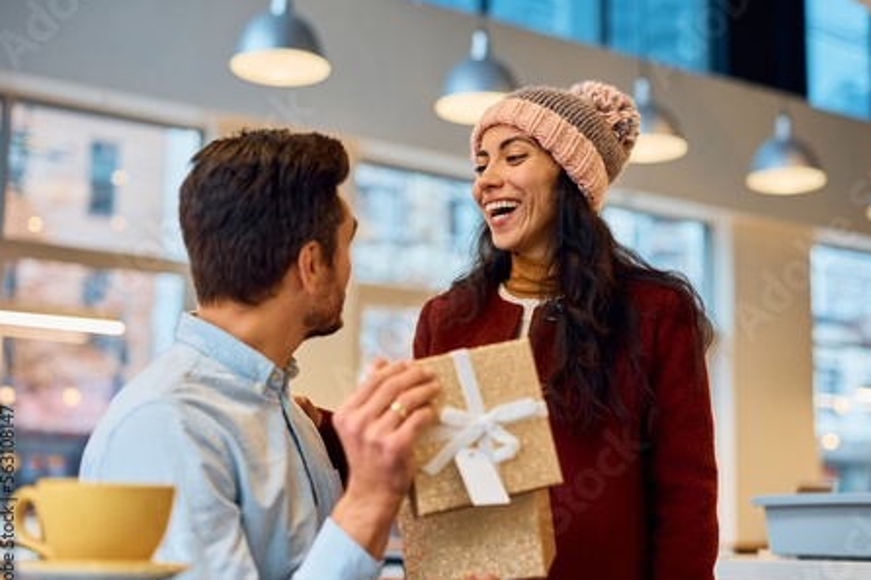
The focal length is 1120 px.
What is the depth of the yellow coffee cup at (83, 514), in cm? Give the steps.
Opposite edges: (13, 518), (169, 521)
True span ≈ 12.7 cm
Apparent span = √((169 − 13)² + (521 − 518)²) = 156 px
Distance = focal length × true span / apparent span = 1120 × 12.7 / 156 = 91.2 cm
